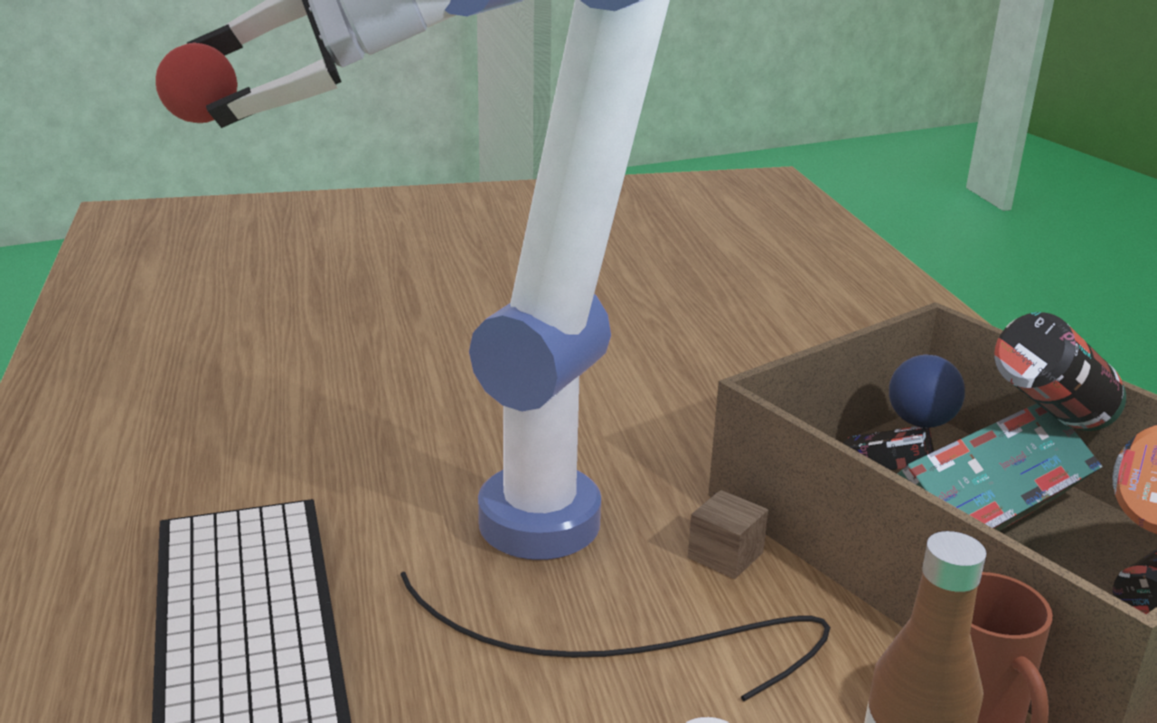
the camera and the box near (894, 446) less than 210 centimetres apart?
Yes.
How far is it from the spot at pixel (791, 51) over to the ball near (926, 391)?
329.0 centimetres.
distance from camera to the ball near (926, 391)?
102.6 centimetres.
Estimate the camera's range to the jar near (1060, 371).
90.7 centimetres.
Say the depth of the spot at pixel (876, 116).
437.8 centimetres.
the depth at the spot at pixel (195, 504)?
103.6 centimetres.
